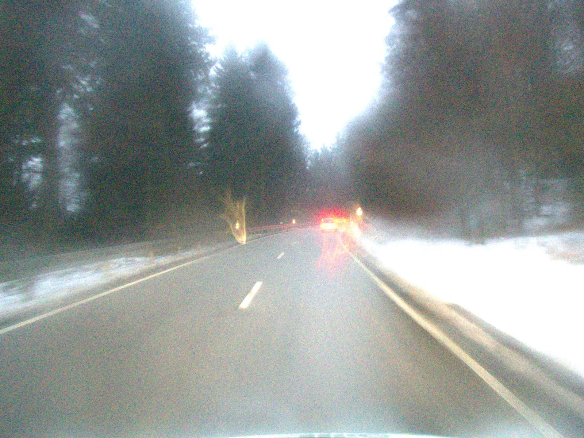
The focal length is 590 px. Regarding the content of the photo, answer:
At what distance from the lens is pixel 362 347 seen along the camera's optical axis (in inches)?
278

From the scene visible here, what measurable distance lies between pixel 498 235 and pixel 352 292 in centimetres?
1300

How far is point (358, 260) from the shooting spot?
71.7ft

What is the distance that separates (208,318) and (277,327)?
120 centimetres

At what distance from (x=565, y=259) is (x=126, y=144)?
22.0 m

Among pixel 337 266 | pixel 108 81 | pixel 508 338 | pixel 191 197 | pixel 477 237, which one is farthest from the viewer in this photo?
pixel 191 197

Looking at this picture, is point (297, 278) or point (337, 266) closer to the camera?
point (297, 278)

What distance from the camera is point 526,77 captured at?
76.6 ft

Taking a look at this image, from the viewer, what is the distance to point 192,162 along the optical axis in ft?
128

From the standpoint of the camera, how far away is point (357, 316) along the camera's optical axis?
9.64 meters

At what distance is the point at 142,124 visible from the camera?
30528 millimetres

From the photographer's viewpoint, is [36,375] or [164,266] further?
[164,266]

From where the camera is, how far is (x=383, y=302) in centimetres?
1067

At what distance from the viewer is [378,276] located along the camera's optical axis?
15.7m

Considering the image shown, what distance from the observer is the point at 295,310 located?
10.0m

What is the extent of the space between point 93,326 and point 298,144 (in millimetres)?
54225

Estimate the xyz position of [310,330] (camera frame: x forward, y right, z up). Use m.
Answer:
(8.13, 0.26, -1.46)

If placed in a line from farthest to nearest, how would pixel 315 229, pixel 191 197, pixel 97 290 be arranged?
pixel 315 229 > pixel 191 197 > pixel 97 290

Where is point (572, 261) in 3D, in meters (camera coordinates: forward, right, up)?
(12.49, 6.04, -0.88)

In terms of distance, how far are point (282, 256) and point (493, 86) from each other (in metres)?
10.5

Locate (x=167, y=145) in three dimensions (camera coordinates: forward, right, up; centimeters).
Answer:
(4017, -839, 470)

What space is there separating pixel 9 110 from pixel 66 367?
15.4m

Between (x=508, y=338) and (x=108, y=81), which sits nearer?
(x=508, y=338)
